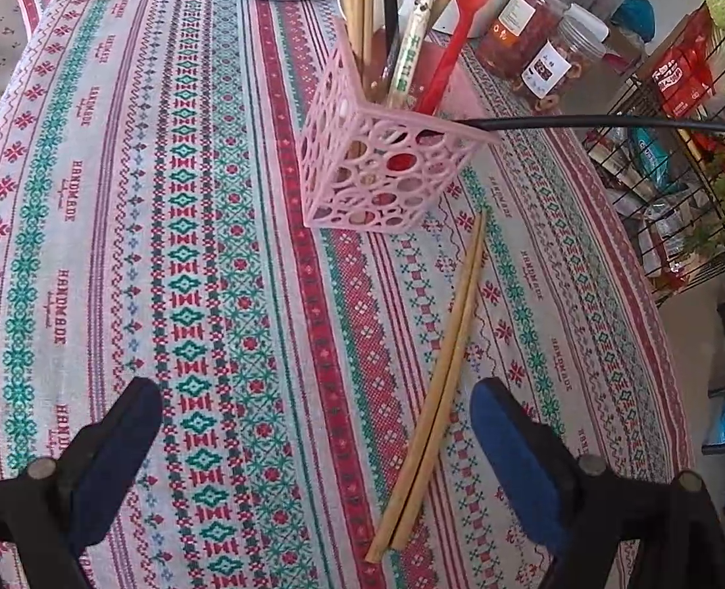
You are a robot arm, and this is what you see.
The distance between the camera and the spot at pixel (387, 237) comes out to 25.3 centimetres.
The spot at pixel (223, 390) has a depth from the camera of 18.0 centimetres.
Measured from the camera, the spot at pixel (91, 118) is 19.8 centimetres away.
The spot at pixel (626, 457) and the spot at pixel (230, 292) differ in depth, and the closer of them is the spot at pixel (230, 292).
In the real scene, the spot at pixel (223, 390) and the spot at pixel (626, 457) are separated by 29.8 centimetres, point to point.
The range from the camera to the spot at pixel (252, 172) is 23.2 centimetres.
